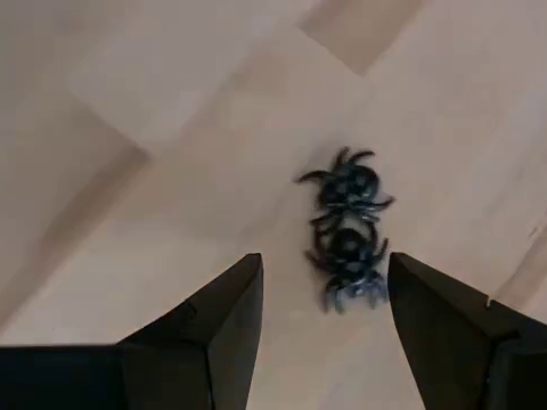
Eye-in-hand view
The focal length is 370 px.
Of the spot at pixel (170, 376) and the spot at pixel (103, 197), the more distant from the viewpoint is the spot at pixel (103, 197).
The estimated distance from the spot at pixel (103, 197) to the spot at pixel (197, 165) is 3 cm.
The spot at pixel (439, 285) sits 8 cm from the camera.
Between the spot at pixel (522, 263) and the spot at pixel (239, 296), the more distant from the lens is the spot at pixel (522, 263).
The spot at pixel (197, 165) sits 13 cm from the camera.
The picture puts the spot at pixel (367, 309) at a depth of 12 cm.
